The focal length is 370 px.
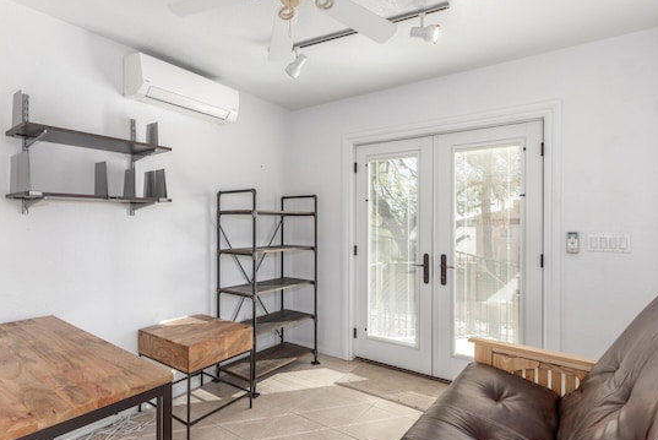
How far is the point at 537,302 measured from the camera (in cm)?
270

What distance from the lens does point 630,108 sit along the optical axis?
237cm

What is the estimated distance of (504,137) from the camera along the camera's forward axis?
282 centimetres

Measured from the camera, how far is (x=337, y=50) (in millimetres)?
2518

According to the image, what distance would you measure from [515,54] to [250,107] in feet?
7.10

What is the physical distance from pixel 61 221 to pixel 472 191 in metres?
2.83

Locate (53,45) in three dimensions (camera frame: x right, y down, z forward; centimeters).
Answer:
(-160, -101, 205)

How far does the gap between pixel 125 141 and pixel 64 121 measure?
370 mm

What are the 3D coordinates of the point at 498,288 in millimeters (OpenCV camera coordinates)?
(1272, 520, 2873)

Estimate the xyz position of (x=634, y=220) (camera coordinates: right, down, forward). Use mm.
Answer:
(1854, 0, 2359)

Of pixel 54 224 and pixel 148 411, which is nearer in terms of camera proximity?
pixel 54 224

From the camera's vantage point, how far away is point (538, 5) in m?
2.04

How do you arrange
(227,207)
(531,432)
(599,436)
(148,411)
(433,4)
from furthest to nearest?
(227,207), (148,411), (433,4), (531,432), (599,436)

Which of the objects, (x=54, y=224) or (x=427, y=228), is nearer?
(x=54, y=224)

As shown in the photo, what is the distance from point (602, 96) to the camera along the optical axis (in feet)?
8.02

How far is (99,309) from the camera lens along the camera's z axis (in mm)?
2255

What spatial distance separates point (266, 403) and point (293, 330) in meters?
1.18

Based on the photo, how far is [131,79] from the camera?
233 cm

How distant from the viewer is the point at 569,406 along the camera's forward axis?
1.58m

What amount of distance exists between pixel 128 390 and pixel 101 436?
4.89 feet

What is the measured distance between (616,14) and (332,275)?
2.71 m

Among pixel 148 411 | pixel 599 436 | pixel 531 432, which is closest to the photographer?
pixel 599 436

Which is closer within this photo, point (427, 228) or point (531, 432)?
point (531, 432)
